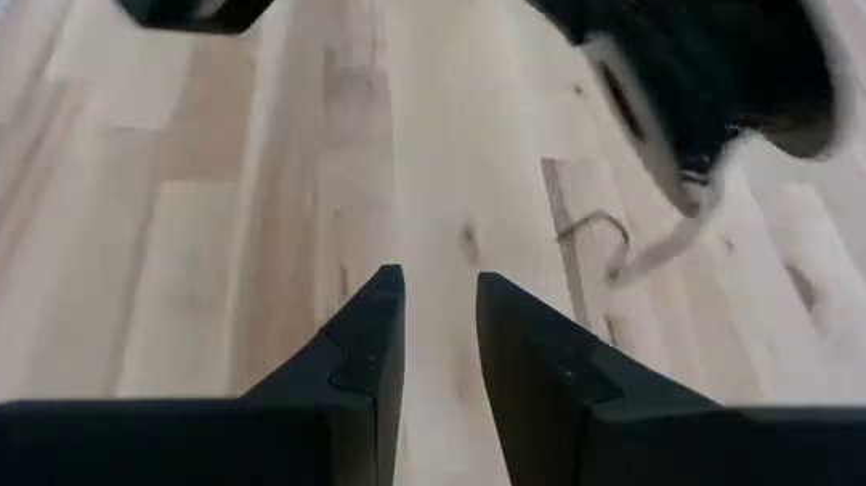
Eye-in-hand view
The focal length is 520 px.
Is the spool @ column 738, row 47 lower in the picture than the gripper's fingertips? no
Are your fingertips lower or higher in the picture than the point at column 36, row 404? higher
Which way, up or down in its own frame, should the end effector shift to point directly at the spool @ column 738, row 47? up
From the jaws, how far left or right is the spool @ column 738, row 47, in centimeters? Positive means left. -7.0
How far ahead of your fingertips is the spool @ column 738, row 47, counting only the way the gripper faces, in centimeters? 3.0
